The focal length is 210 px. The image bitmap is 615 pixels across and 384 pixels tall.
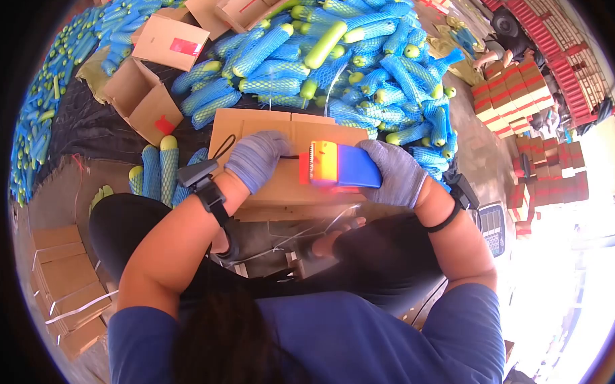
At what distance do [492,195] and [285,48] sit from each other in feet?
5.163

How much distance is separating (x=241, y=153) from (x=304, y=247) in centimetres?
50.4

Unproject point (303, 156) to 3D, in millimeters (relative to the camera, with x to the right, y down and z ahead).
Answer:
(-6, -53, 307)

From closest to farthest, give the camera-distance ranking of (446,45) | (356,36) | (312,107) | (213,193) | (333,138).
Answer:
1. (213,193)
2. (333,138)
3. (356,36)
4. (312,107)
5. (446,45)

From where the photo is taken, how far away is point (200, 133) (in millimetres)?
726

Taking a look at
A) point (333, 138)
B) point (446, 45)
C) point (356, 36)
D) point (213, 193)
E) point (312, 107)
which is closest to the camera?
point (213, 193)

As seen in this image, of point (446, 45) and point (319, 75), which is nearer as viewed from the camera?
point (319, 75)

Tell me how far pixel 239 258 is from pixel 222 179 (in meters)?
0.472

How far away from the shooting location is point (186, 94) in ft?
2.427

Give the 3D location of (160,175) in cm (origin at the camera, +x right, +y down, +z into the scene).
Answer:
(-54.3, -6.3, 61.3)

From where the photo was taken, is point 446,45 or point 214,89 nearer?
point 214,89

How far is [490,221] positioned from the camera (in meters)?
0.575

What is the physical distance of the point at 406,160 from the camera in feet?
0.991

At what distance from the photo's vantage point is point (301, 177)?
0.997ft

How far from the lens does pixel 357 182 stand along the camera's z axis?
0.953 ft

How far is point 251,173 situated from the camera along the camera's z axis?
316 millimetres

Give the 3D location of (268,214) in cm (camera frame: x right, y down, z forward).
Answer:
(-13.7, 8.0, 71.2)

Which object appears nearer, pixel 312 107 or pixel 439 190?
pixel 439 190

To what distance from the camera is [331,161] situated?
0.930ft

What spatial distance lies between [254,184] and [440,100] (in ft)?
3.288

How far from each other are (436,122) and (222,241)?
100.1 centimetres

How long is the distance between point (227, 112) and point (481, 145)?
1831mm

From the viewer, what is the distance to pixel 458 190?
0.293m
